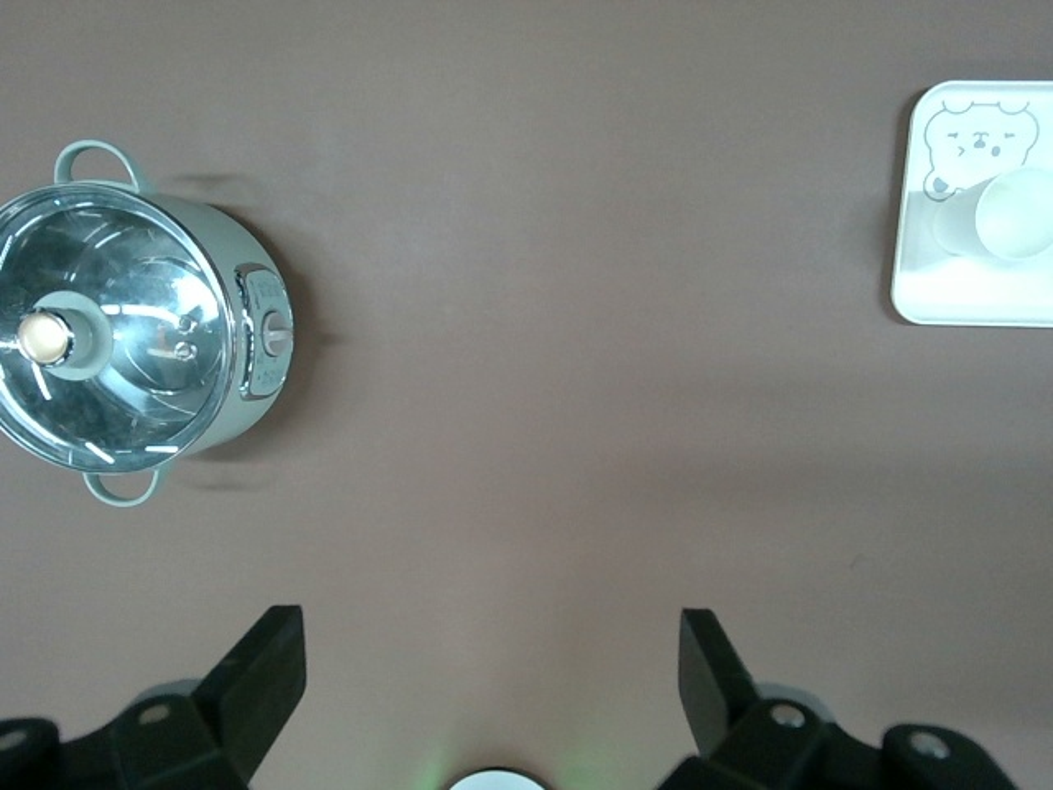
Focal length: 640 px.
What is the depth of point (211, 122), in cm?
62.3
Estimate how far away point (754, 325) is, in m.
0.632
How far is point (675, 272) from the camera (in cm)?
62.7
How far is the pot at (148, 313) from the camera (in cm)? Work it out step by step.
Physical size ≈ 26.2 cm
Opposite edges: (36, 454), (203, 206)
Size in the image = √((203 − 36)² + (454 − 206)²) = 299 px
Depth = focal length × physical size ÷ size in the image = 640 × 26.2 ÷ 299 = 56.1 cm
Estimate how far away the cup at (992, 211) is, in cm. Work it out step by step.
Physical size ≈ 6.2 cm
Opposite edges: (992, 178), (992, 255)
Size in the image = 255 − 178 = 77 px
Depth = focal length × physical size ÷ size in the image = 640 × 6.2 ÷ 77 = 51.5 cm
